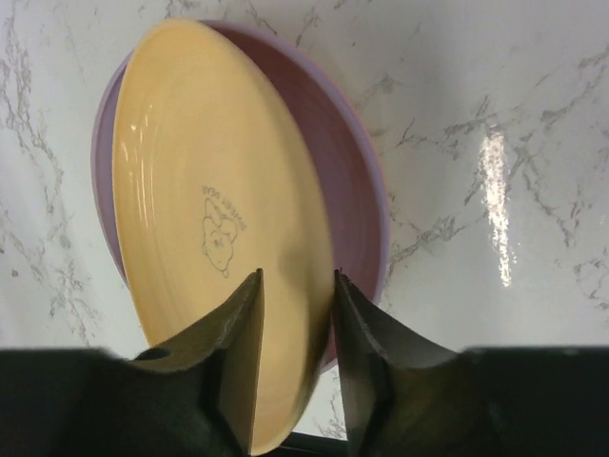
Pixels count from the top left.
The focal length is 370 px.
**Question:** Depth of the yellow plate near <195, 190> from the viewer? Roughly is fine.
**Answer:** 21 centimeters

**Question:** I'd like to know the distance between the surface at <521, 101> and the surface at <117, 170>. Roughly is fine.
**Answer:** 23 centimeters

